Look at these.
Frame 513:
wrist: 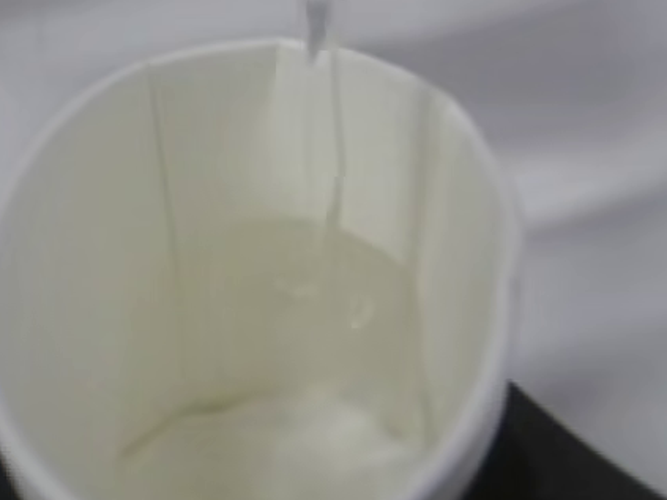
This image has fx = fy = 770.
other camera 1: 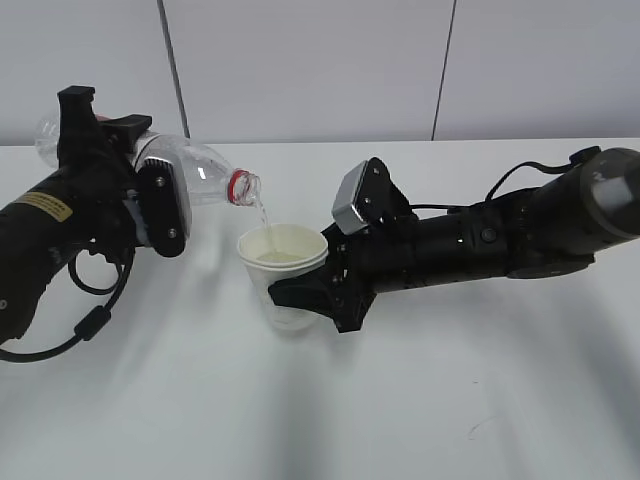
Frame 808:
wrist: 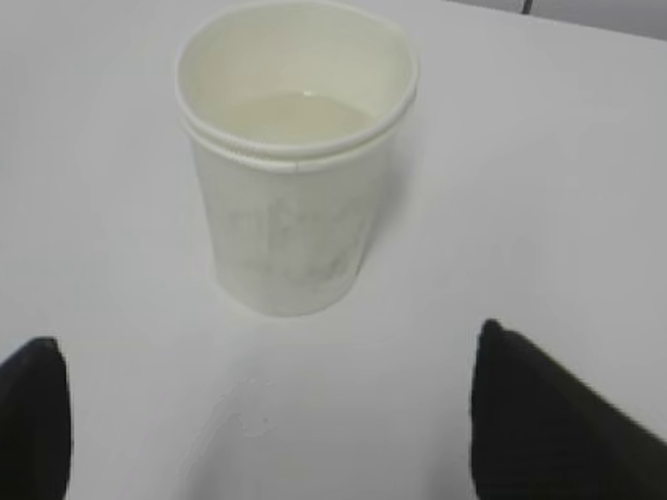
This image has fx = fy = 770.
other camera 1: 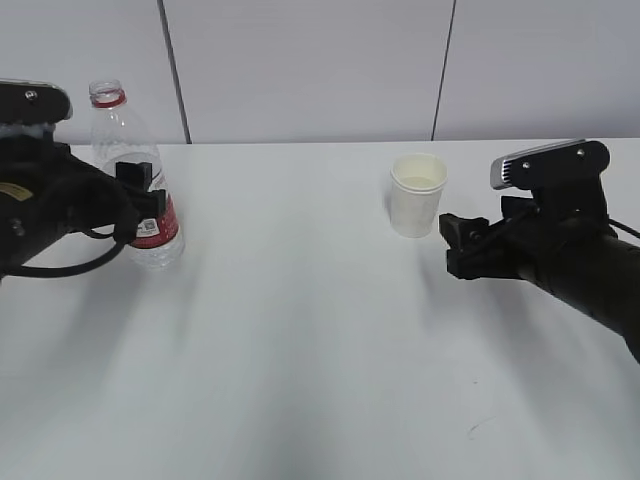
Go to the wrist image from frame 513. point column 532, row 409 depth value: 95 mm
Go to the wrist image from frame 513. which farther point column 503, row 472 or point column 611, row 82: point column 611, row 82
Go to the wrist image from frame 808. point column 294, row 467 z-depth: 240 mm
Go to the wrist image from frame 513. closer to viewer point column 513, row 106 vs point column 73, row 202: point column 73, row 202
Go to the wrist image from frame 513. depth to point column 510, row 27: 351 mm
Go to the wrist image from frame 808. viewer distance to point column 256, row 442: 244 mm
